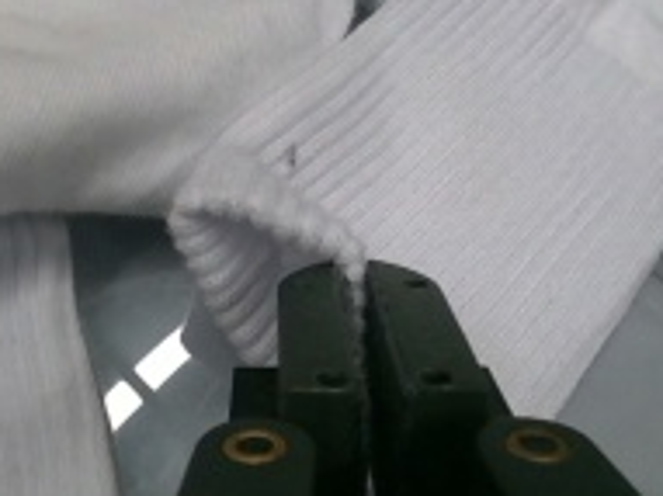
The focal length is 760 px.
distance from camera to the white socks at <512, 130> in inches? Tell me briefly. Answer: About 5.5 inches from the camera.
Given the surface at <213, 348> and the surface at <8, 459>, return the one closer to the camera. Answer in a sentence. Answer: The closer one is the surface at <8, 459>.
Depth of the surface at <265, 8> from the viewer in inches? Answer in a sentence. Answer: That's 4.7 inches.
